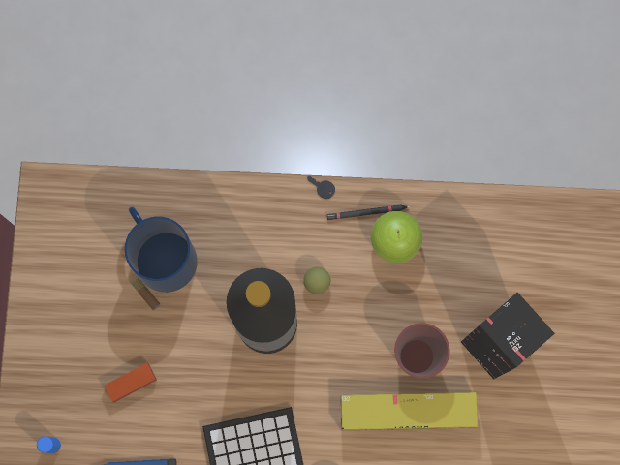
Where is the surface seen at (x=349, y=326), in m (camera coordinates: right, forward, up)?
(0.057, 1.800, -0.138)

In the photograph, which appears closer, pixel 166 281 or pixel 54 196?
pixel 166 281

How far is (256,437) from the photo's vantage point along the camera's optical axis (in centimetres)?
175.3

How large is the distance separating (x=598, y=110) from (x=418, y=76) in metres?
0.405

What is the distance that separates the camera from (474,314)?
1803 mm

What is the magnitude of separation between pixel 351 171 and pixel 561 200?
929 mm

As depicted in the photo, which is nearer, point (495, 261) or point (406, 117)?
point (495, 261)

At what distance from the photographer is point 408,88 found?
9.032ft

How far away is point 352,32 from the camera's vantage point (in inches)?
109.38

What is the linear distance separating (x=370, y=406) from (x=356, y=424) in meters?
0.032

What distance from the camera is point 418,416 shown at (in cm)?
173.6

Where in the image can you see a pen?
(366,212)

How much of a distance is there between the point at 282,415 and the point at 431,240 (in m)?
0.337

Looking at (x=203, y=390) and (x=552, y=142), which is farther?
(x=552, y=142)

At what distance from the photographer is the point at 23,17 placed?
9.142ft

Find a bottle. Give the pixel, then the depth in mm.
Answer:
[263,310], 1522 mm

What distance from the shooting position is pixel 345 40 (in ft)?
9.104

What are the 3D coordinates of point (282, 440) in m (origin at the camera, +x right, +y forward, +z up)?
(-0.039, 1.753, -0.295)

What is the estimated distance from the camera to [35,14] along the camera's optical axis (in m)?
2.788
